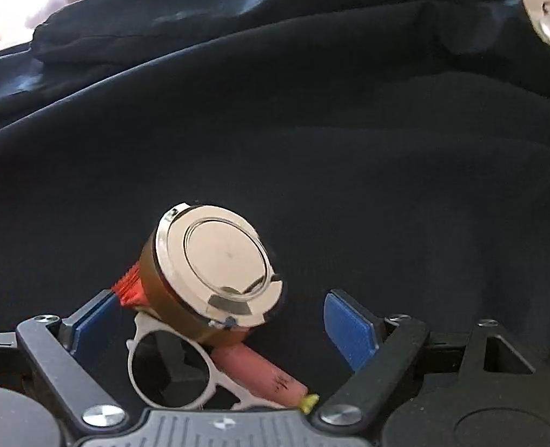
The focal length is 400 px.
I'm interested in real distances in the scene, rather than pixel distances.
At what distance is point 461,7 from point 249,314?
1.295 feet

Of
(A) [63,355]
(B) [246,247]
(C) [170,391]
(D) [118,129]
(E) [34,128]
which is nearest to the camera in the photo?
(A) [63,355]

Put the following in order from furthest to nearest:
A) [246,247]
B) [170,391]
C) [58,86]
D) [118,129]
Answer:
[58,86] > [118,129] > [246,247] > [170,391]

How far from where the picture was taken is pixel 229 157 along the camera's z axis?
28.6 cm

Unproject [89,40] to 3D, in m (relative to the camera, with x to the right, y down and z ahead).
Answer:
(-0.171, -0.172, 0.324)

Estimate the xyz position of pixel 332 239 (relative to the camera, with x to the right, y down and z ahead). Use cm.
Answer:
(3.7, 1.0, 25.9)

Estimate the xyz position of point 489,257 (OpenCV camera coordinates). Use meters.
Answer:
(0.152, 0.025, 0.258)

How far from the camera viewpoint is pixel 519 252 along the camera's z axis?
26.1 cm

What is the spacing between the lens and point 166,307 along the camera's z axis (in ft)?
0.602

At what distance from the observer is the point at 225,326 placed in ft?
0.597

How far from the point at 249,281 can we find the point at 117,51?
0.842 feet

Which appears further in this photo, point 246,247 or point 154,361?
point 246,247

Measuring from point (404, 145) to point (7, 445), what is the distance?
0.307m

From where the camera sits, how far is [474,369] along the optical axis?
0.071m

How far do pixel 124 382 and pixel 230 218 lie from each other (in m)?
0.109

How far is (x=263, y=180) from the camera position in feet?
0.913

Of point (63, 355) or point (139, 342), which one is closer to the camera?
point (63, 355)

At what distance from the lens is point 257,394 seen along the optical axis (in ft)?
0.607

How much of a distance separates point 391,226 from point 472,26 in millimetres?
268

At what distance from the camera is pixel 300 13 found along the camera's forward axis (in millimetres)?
348

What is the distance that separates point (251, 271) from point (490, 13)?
1.256 ft

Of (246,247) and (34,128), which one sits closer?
(246,247)

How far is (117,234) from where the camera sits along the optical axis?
245mm
